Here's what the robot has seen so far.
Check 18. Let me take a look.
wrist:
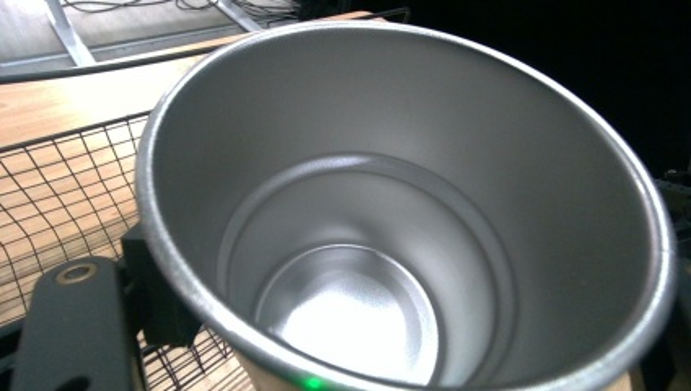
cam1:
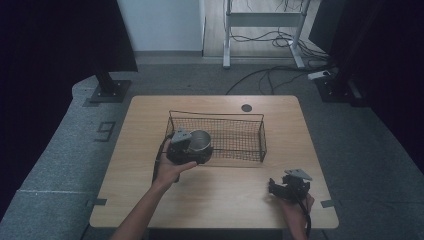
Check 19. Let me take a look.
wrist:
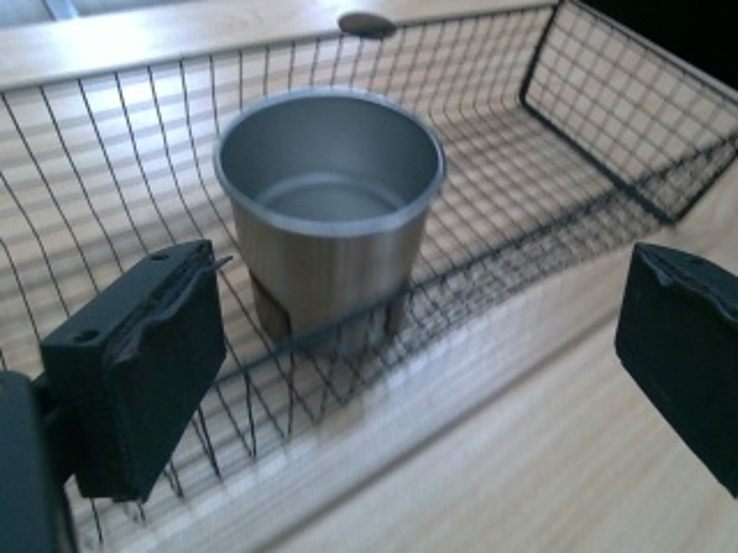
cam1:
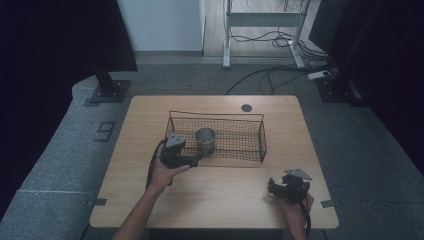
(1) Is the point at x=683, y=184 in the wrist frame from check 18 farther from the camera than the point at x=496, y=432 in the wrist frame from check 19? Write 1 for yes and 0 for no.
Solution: 1
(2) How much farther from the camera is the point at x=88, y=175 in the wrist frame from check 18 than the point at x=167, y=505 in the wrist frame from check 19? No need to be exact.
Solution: 10 cm
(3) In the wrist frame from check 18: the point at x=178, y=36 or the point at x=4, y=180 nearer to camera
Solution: the point at x=4, y=180
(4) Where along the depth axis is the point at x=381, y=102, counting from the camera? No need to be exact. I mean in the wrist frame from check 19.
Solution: 20 cm
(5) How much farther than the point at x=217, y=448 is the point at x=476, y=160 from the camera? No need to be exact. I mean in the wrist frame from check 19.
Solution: 13 cm
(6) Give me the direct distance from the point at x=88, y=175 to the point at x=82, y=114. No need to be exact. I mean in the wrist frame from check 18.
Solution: 8 cm
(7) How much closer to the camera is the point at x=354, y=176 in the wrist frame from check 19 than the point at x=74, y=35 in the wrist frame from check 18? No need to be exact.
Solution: 115 cm
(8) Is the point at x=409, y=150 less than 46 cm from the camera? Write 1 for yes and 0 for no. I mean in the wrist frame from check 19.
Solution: 1
